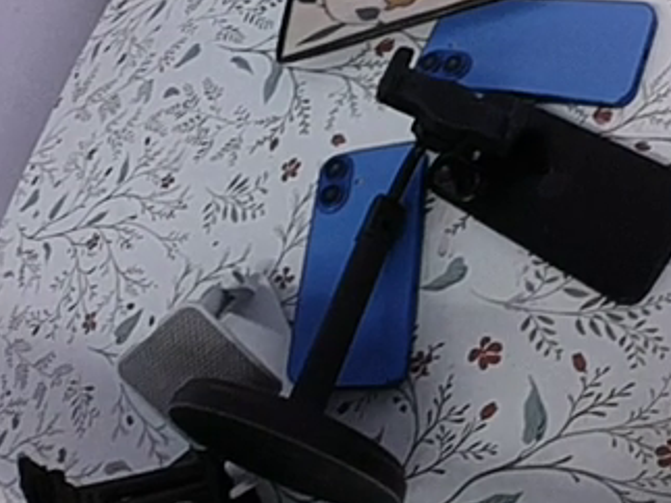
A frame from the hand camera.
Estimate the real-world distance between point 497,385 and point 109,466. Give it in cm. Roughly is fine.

28 cm.

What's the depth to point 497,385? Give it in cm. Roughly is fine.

33 cm.

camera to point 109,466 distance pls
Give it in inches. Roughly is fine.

18 in.

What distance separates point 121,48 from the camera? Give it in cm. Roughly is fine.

70 cm.

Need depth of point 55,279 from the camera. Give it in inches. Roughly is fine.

23 in.

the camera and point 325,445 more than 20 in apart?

No.

